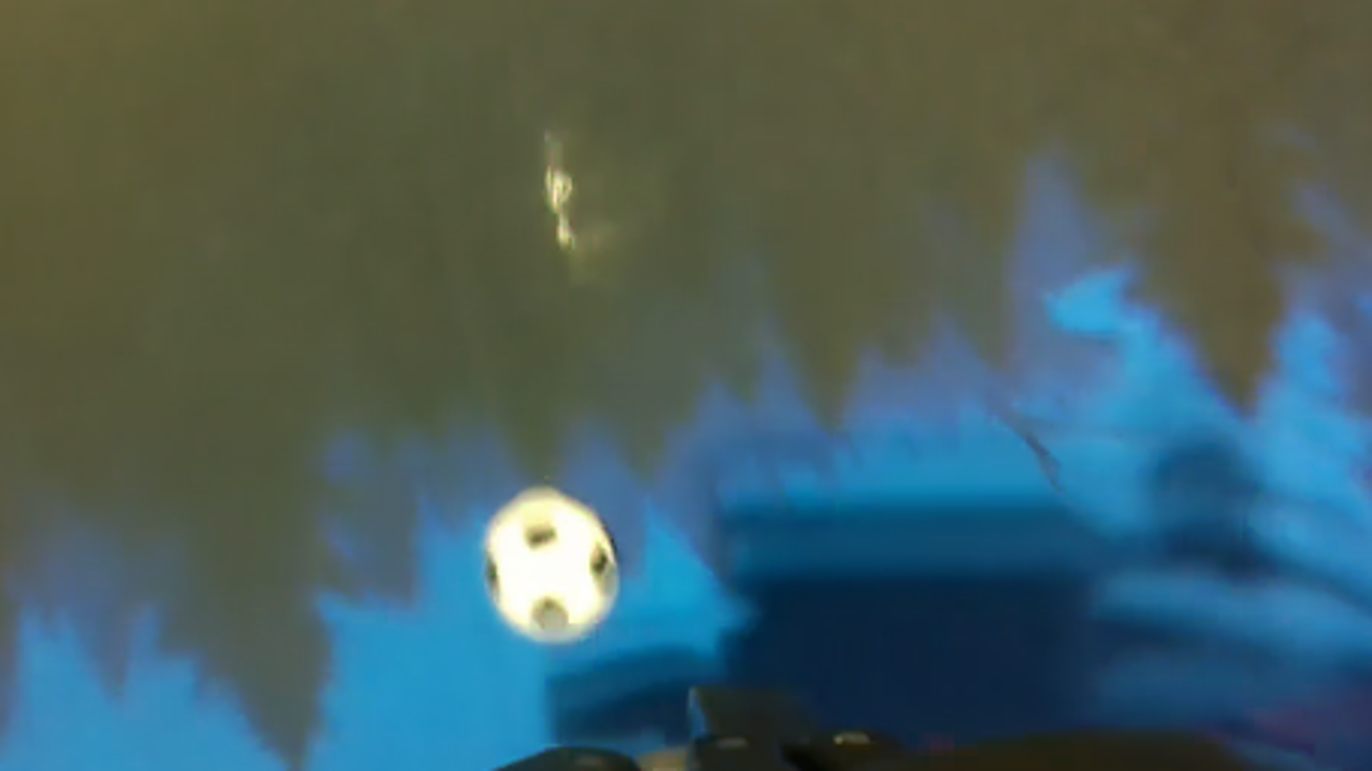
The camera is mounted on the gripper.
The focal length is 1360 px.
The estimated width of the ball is 0.035 m.
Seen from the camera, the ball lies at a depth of 0.355 m.
